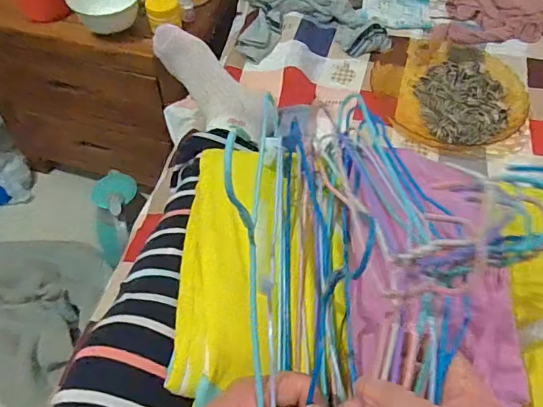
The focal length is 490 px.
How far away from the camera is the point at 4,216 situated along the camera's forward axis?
4.259 feet

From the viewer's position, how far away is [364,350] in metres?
0.408

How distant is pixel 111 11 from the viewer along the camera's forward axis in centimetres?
85.4

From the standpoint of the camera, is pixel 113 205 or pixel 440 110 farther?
pixel 113 205

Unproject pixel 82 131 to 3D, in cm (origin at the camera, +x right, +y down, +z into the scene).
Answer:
(-49.2, -19.3, 129.4)

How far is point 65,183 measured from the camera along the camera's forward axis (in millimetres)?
1358

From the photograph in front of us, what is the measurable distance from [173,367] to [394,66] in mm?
659

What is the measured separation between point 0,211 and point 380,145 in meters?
1.140

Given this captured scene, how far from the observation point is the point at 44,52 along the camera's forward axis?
113.0 centimetres

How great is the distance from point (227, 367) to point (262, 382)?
0.057 meters

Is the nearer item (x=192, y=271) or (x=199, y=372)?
(x=199, y=372)

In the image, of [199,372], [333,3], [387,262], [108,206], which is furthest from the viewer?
[108,206]

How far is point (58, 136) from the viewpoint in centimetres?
129.3

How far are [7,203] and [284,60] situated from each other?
870 millimetres

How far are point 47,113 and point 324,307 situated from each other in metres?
1.056

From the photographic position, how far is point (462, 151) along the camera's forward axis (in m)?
0.742

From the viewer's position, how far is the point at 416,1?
0.947 meters

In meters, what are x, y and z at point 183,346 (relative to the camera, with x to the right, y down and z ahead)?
(-0.071, 0.116, 0.419)

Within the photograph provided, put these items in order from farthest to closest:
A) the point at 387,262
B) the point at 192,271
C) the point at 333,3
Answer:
the point at 333,3, the point at 192,271, the point at 387,262

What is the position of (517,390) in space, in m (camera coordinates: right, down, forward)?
(0.209, 0.157, 0.415)

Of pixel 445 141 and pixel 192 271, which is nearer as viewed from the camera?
pixel 192 271

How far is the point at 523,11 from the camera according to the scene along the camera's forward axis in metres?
0.903

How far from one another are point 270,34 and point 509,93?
431 mm
